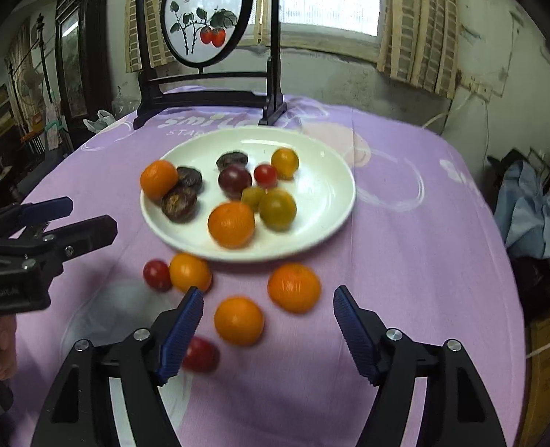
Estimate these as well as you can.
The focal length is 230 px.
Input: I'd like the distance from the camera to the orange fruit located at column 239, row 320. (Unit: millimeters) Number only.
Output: 144
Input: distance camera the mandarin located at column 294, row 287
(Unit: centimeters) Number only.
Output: 16.3
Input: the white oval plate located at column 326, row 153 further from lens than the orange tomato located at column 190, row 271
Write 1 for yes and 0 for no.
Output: 1
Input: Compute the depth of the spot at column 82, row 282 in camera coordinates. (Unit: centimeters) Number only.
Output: 17.8
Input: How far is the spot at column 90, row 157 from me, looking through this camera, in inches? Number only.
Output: 13.9
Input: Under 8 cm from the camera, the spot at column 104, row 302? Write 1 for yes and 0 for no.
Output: 0
